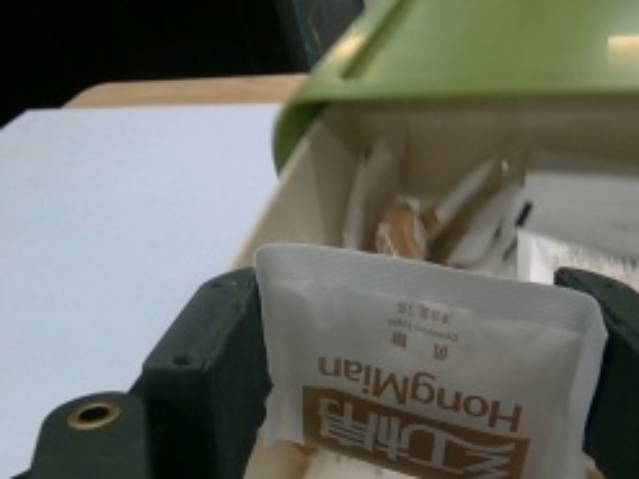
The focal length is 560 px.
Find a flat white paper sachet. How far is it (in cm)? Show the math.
Pixel: (425, 384)
Edges: (268, 355), (586, 413)
Size in the image = √((586 − 268)² + (413 − 355)²) = 323 px
Real size ≈ 5.1 cm
Depth = focal length × real size / size in the image = 560 × 5.1 / 323 = 8.8 cm
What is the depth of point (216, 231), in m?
0.353
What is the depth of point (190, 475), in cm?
7.2
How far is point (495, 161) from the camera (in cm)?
19.5
